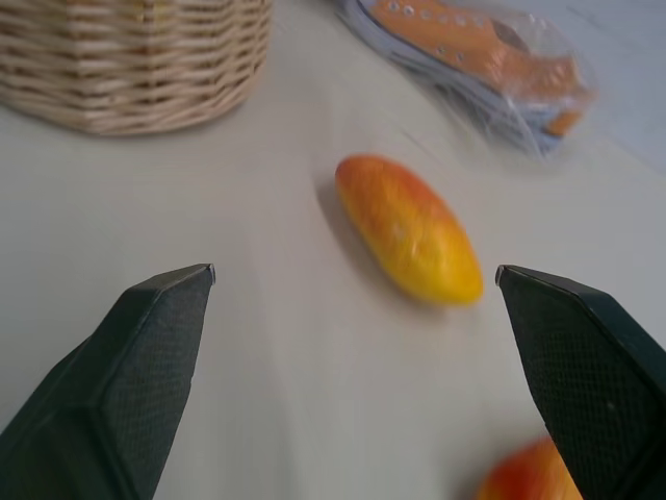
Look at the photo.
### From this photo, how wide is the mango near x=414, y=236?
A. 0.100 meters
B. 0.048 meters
B. 0.048 meters

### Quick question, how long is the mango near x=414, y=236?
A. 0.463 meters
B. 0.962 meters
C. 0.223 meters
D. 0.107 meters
D. 0.107 meters

